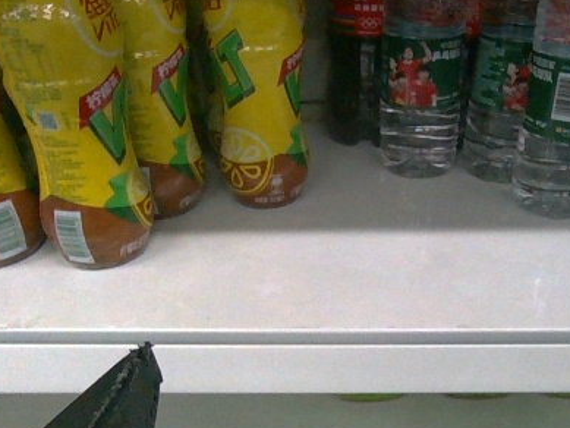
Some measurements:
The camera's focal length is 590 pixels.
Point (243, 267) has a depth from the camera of 38cm.
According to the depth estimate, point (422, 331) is 32cm from the camera.
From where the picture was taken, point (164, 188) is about 43cm away.
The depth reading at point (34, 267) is 39cm.
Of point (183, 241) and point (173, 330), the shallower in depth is point (173, 330).
